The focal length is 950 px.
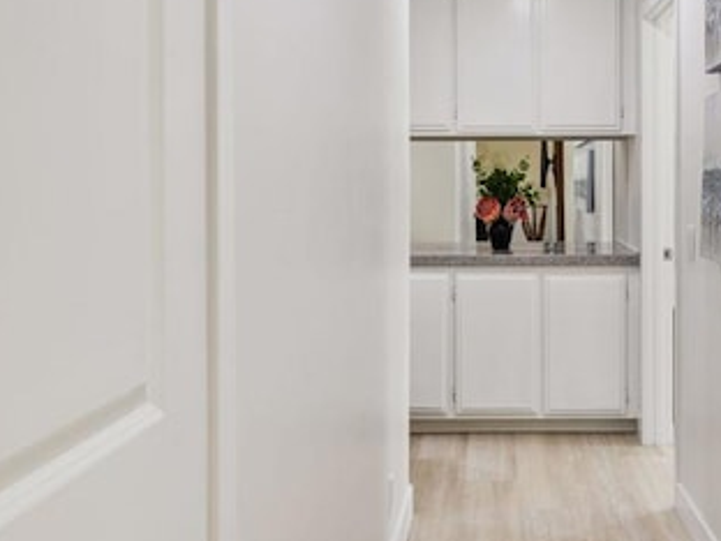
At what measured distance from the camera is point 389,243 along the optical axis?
2943 mm

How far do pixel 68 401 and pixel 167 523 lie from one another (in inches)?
10.6

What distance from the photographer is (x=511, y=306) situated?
14.9 ft

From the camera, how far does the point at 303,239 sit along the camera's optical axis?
1.71m

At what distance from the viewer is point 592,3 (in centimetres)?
457

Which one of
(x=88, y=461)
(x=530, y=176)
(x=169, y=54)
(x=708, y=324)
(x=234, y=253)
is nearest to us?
(x=88, y=461)

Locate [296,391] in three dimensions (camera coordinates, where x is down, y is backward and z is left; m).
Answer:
(0.20, -1.67, 0.10)

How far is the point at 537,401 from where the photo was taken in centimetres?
456

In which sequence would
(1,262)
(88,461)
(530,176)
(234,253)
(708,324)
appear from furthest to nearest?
(530,176)
(708,324)
(234,253)
(88,461)
(1,262)

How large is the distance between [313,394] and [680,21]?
218cm

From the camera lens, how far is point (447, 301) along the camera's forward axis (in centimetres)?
457

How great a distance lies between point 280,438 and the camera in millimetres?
1554

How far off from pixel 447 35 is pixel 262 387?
140 inches

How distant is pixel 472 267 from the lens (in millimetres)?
4542

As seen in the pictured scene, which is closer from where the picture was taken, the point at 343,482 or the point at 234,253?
the point at 234,253

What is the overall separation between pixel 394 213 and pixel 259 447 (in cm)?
171

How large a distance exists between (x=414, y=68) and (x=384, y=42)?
6.42 feet

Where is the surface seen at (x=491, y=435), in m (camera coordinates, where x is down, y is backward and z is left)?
(0.81, -4.67, -0.64)

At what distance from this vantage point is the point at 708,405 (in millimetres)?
2912

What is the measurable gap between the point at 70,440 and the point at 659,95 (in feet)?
12.7

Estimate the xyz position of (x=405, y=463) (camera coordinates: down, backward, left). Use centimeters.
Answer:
(69, -350, -17)

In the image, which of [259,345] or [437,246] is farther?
[437,246]

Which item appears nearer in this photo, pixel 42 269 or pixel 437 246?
pixel 42 269
